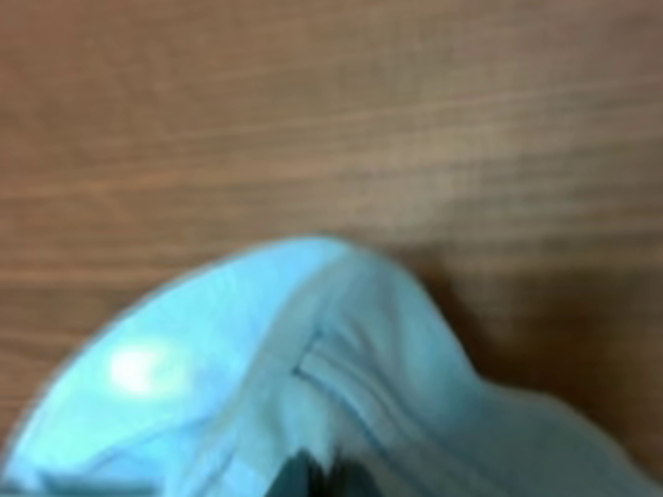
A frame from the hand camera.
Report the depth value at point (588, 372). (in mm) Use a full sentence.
The camera sees point (588, 372) at a depth of 120 mm.

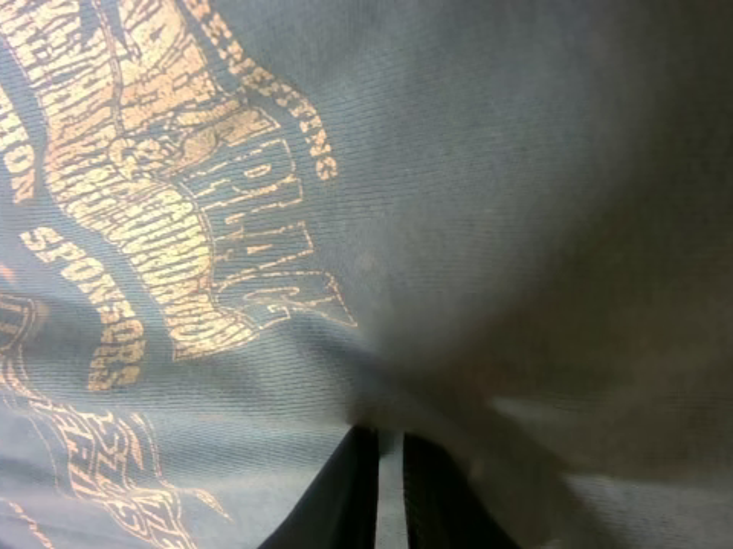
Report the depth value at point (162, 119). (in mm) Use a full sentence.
The camera sees point (162, 119) at a depth of 85 mm.

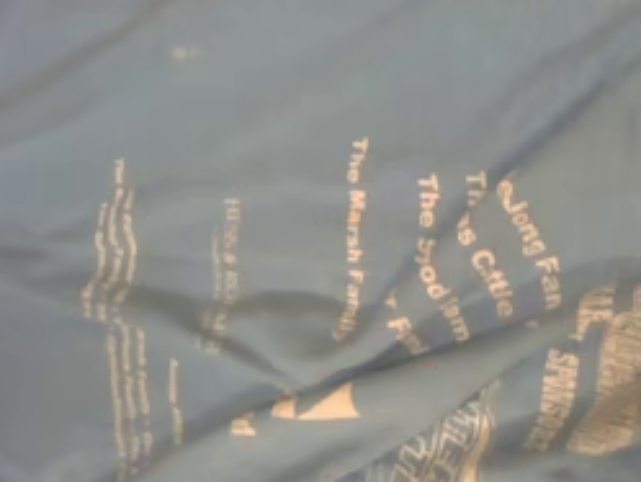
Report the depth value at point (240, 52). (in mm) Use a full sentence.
The camera sees point (240, 52) at a depth of 369 mm.

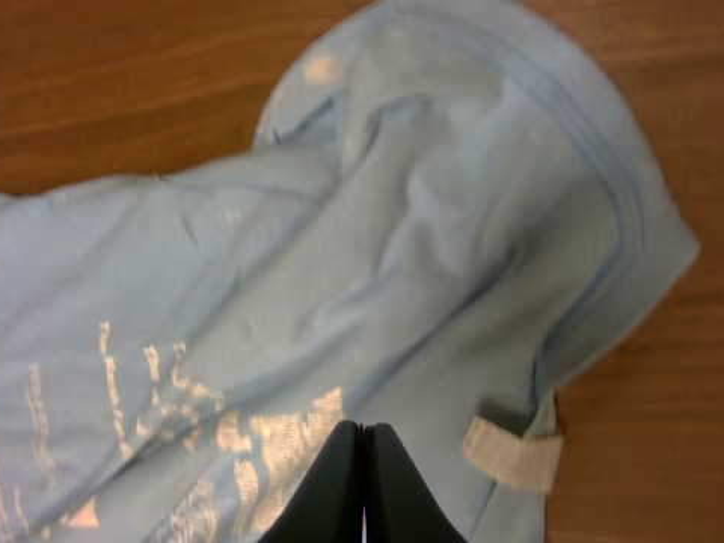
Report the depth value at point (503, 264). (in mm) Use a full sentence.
The camera sees point (503, 264) at a depth of 215 mm.

